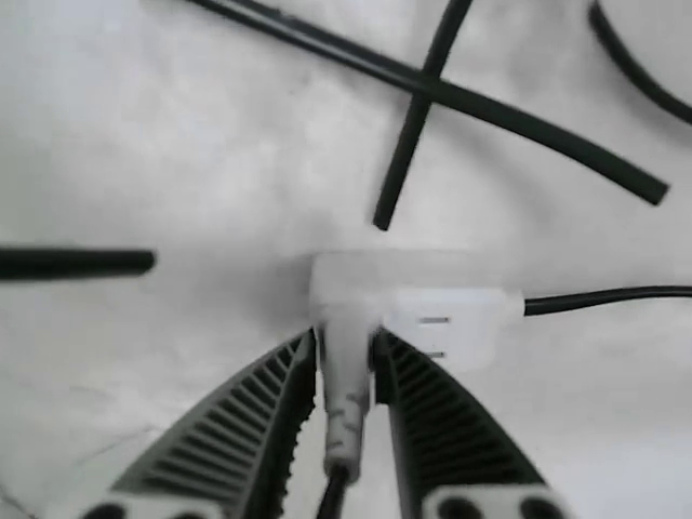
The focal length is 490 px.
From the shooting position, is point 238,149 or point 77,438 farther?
point 77,438

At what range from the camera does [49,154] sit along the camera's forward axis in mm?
116

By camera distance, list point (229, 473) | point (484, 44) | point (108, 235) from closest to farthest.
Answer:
1. point (229, 473)
2. point (484, 44)
3. point (108, 235)

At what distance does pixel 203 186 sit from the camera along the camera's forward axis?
0.123 m

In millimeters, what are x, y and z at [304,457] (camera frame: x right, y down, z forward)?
(-17, 80, 199)

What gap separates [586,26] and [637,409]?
149mm

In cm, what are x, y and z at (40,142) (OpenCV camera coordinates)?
(-7.1, -2.8, 11.3)

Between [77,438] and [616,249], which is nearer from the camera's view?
[616,249]

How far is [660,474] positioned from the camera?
0.217m

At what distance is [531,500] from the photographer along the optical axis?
75mm

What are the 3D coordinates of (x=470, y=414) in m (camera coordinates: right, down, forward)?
(0.025, 0.031, 0.099)

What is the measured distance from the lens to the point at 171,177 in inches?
4.77

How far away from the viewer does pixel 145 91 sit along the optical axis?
10.8 cm

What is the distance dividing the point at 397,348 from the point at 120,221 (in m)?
0.079

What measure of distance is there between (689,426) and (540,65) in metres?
0.171

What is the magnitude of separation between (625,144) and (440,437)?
0.278ft

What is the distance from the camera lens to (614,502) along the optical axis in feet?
0.763

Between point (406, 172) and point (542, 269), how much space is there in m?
0.053

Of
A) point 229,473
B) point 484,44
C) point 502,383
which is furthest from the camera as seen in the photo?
point 502,383

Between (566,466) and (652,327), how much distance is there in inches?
3.37

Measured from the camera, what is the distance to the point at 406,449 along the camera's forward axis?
0.305ft

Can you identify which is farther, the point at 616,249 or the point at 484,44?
the point at 616,249

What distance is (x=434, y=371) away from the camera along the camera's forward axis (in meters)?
0.112
